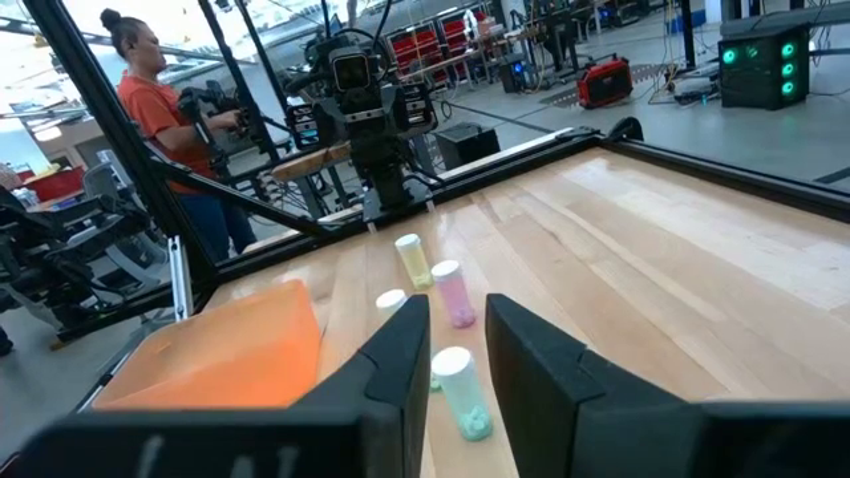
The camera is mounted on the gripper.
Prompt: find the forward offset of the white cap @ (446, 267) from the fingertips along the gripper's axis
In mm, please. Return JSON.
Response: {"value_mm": 266}

